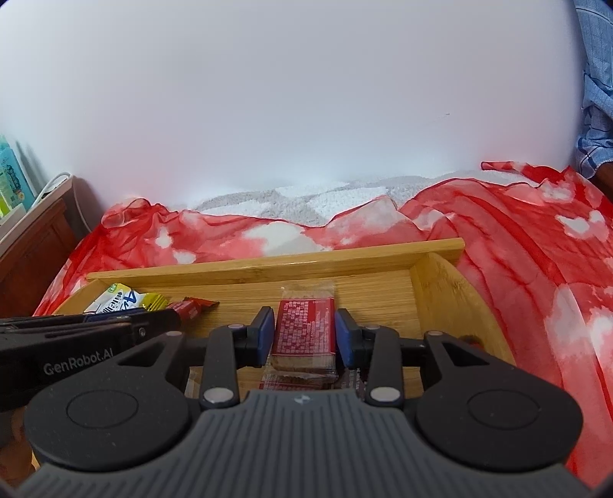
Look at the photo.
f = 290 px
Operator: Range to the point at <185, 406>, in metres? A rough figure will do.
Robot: approx. 0.05 metres
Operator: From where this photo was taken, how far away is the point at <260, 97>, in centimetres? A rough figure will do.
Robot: approx. 36 centimetres
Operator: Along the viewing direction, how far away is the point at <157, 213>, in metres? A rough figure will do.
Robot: approx. 0.40 metres
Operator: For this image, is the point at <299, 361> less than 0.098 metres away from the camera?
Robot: nope
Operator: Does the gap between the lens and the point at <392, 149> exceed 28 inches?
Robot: nope
